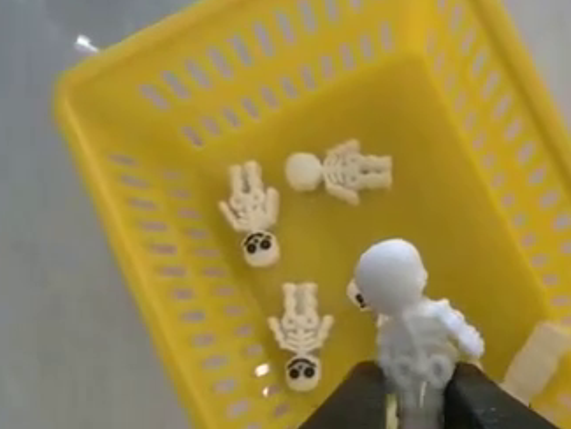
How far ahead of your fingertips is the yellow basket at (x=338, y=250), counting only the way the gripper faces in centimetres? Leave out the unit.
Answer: 8.9
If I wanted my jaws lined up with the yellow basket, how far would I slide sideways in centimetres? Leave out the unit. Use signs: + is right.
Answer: -2.2
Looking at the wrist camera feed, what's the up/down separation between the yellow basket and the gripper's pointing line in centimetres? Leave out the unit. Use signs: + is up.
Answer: 0.3
